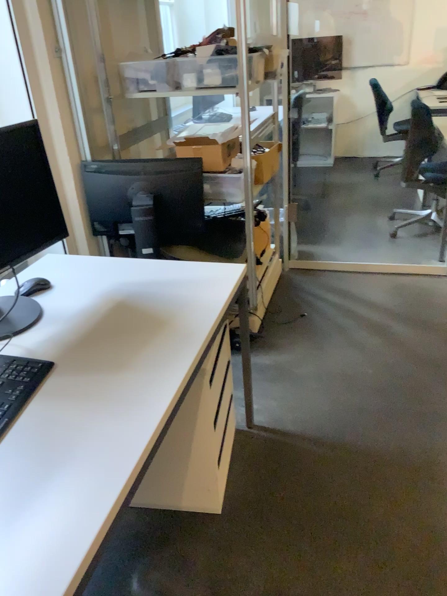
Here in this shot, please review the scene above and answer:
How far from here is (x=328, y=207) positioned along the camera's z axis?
4.40 m

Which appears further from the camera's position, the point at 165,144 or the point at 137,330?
the point at 165,144

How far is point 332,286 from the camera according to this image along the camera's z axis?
122 inches

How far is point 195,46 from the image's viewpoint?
91.7 inches

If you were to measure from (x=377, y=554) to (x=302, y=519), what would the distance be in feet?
0.81

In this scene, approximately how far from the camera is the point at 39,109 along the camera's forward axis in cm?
212

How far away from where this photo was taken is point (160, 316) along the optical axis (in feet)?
4.71

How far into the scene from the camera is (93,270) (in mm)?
1763

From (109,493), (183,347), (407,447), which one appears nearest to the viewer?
(109,493)

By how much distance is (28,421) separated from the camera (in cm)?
107

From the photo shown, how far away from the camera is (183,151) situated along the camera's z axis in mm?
2357

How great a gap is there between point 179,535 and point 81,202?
1.52 meters

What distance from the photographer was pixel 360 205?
443 cm

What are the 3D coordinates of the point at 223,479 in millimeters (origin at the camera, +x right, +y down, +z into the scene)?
(4, 684, 1808)

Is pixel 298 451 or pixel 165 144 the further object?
pixel 165 144

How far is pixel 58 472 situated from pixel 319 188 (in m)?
4.31

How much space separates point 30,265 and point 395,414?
1562 mm

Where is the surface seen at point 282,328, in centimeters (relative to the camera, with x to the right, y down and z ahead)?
(32, 20, 272)

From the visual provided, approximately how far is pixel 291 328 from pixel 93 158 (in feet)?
4.44

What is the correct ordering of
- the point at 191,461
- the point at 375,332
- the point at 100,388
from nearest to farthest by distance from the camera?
the point at 100,388
the point at 191,461
the point at 375,332

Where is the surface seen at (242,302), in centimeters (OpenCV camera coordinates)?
(11, 6, 272)

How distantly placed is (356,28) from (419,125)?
1020mm

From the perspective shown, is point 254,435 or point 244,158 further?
point 244,158
